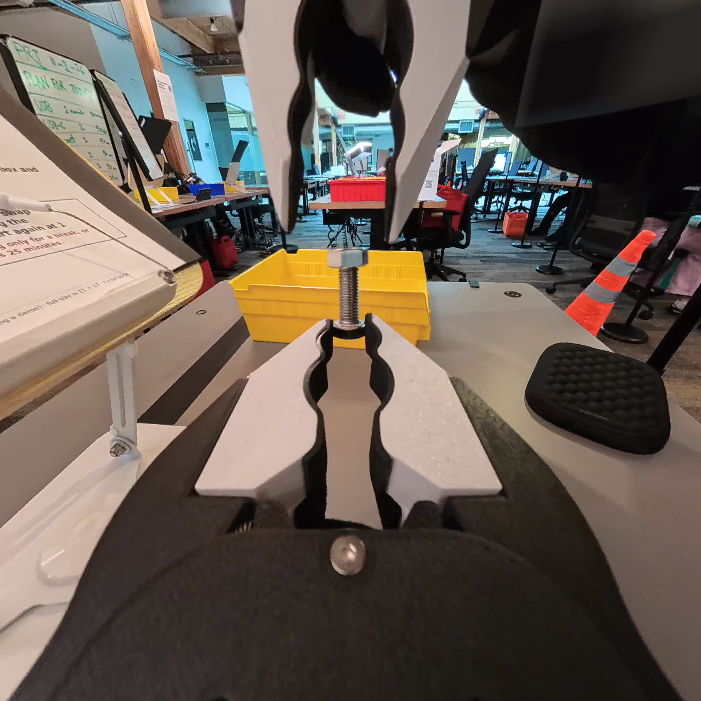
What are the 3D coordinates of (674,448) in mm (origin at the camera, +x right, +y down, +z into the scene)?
(317, 96, 288)

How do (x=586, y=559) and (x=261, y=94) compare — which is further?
(x=261, y=94)

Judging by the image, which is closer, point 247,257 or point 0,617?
point 0,617

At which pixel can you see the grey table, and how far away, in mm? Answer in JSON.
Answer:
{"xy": [489, 341], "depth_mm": 470}

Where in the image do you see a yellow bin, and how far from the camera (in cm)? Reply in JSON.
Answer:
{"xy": [288, 299], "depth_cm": 42.0}

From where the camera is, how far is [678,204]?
180.1cm

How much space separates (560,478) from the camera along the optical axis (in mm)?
263

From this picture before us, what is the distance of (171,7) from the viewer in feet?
10.481

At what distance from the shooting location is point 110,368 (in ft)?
0.754

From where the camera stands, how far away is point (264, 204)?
4.349 meters

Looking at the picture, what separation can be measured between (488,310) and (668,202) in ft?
7.456

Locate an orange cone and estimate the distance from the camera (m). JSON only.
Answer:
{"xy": [611, 280], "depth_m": 1.226}

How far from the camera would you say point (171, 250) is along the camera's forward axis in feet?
0.807

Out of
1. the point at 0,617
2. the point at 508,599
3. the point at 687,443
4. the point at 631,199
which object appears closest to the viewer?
the point at 508,599

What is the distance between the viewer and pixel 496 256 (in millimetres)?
3517

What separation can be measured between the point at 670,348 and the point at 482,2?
71.5 centimetres

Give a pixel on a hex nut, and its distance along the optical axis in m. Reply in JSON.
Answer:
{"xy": [347, 259], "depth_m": 0.120}

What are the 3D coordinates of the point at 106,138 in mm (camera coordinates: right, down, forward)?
(-806, -700, 971)

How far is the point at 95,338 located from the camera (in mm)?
161

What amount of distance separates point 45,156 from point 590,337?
67.2 cm

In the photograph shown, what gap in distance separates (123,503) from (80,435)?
360 millimetres

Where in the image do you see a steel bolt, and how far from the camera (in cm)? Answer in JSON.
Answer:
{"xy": [348, 294], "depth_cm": 13.1}

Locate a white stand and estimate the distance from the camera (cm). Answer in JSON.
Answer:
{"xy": [123, 391], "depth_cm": 24.1}
